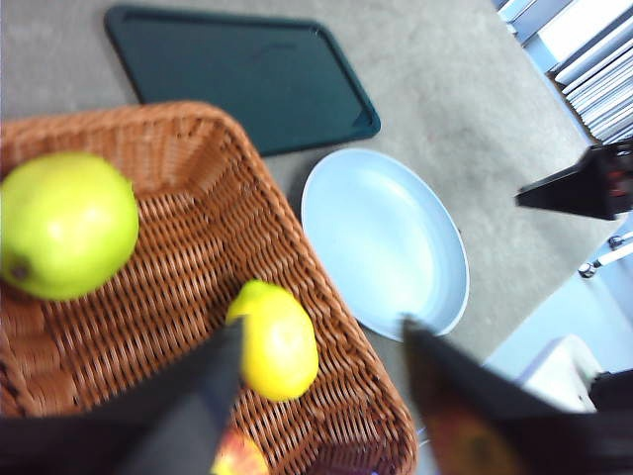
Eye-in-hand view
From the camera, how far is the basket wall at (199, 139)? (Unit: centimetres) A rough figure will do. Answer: 34 centimeters
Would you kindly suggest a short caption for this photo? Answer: Fruit in a woven basket on a grey surface
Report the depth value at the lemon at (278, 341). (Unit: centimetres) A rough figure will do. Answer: 27 centimeters
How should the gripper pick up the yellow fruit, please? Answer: Please close the jaws gently around its sides and lift it straight up, clear of the woven rim.
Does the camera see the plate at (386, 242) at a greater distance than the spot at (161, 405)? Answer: yes
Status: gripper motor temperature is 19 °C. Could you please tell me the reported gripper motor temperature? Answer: 19 °C
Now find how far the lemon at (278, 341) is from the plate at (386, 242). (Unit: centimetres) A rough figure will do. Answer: 22 centimeters
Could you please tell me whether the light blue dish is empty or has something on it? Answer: It is empty.
